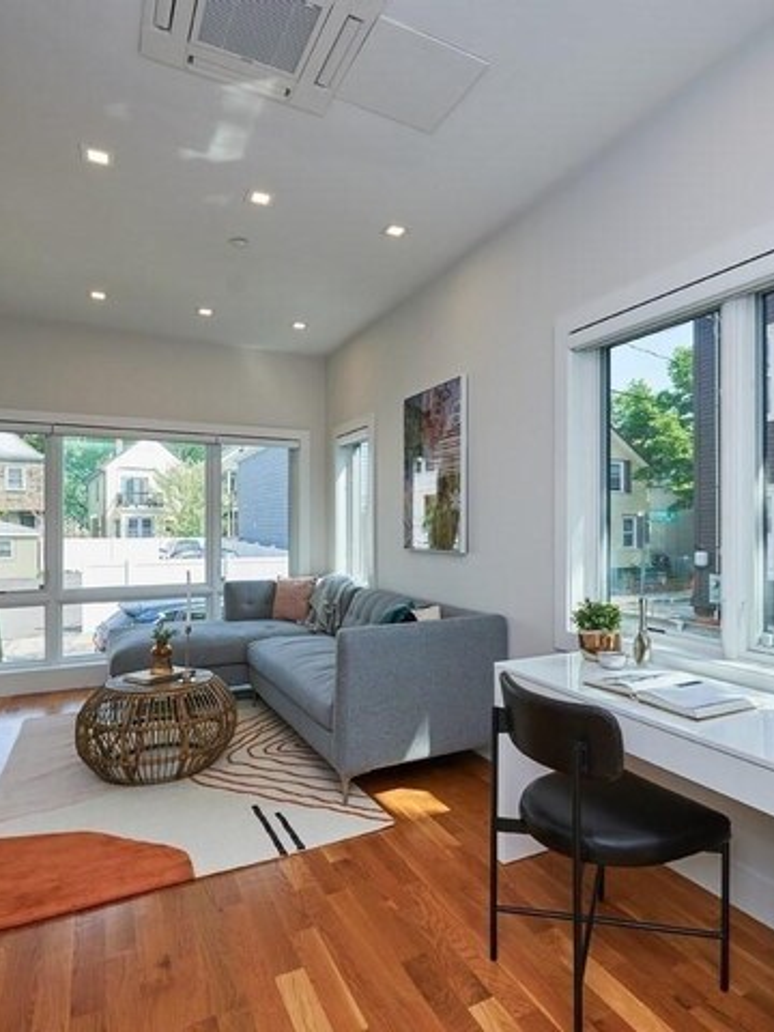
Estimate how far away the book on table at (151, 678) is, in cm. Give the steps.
Edge pixels: (122, 680), (189, 671)
Real span ~ 33.2 cm
Apparent span = sqrt((189 - 122)**2 + (680 - 671)**2) = 68 px
Focal length ~ 630 px
Distance from the camera = focal length * real span / apparent span = 630 * 33.2 / 68 = 307.6 cm
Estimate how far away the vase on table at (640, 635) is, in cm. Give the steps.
Edge pixels: (641, 595), (641, 667)
Real span ~ 26.3 cm
Apparent span = 667 - 595 = 72 px
Distance from the camera = focal length * real span / apparent span = 630 * 26.3 / 72 = 230.1 cm
